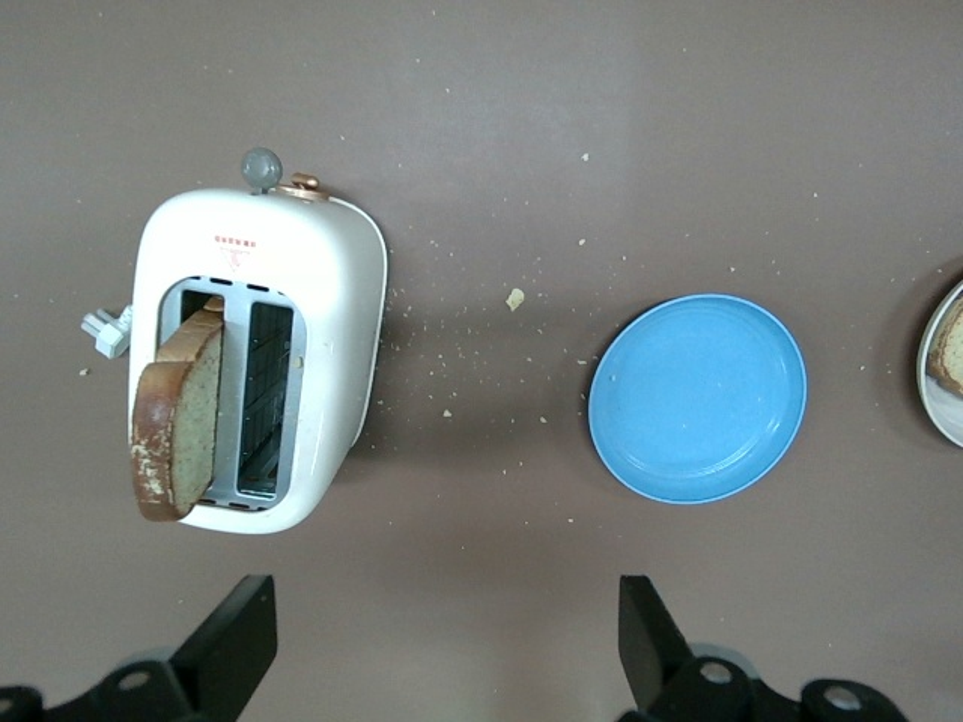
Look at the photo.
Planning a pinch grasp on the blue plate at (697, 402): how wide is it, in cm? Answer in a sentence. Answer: The blue plate at (697, 402) is roughly 19.9 cm across.
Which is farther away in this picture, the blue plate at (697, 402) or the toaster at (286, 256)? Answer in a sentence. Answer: Of the blue plate at (697, 402) and the toaster at (286, 256), the one sitting further away is the blue plate.
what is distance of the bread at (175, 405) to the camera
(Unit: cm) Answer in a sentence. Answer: The camera is separated from the bread at (175, 405) by 29.4 cm.
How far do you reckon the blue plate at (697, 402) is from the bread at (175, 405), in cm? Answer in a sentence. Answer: The 3D distance between the blue plate at (697, 402) and the bread at (175, 405) comes to 43.2 cm.
